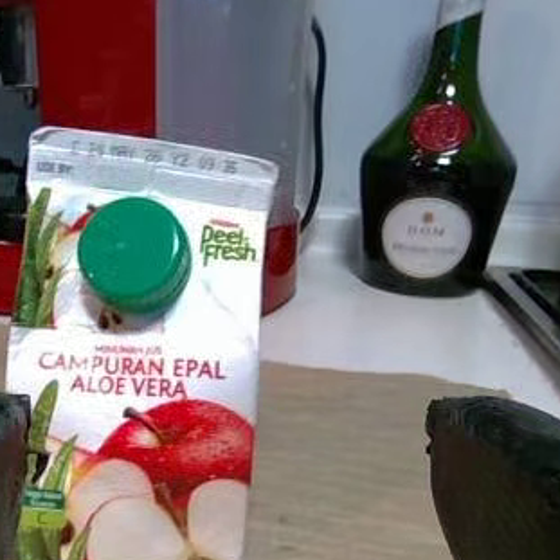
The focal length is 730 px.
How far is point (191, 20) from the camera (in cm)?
36.4
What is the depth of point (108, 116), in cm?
38.6
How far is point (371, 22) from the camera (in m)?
0.542
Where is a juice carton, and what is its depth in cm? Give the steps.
Location: (143, 373)
Edges: (8, 347), (258, 368)
Size in pixels = √((258 − 8)² + (368 − 347)²) = 251 px
Physical size ≈ 6.5 cm
Depth = focal length × physical size ÷ size in pixels = 730 × 6.5 ÷ 251 = 18.9 cm
